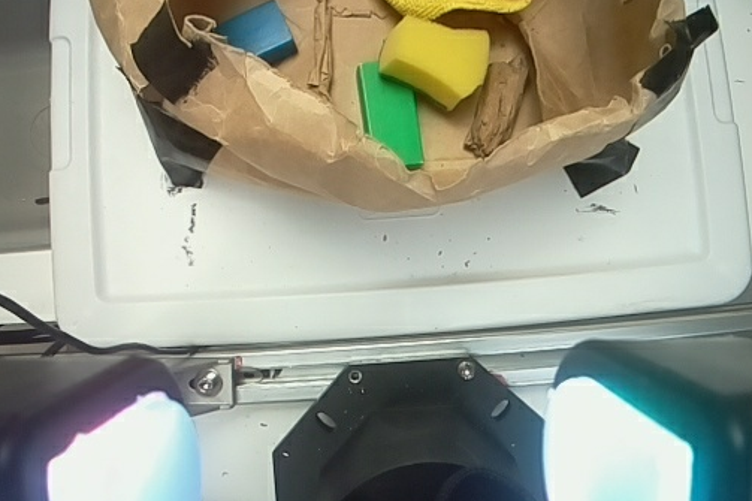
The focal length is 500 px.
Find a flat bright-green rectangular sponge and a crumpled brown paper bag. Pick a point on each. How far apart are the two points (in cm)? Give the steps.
Flat bright-green rectangular sponge: pixel (390, 112), depth ~ 26.8 cm
Crumpled brown paper bag: pixel (271, 133), depth ~ 16.8 cm
Offset in the image plane ~ 5.6 cm
Depth offset = 26.8 - 16.8 = 10.0 cm
Distance = sqrt(offset in the image plane**2 + depth offset**2) = sqrt(5.6**2 + 10.0**2) = 11.5 cm
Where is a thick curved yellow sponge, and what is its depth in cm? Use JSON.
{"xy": [435, 56], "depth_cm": 25.1}
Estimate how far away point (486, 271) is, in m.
0.276
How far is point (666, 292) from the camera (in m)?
0.271
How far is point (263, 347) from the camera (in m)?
0.281
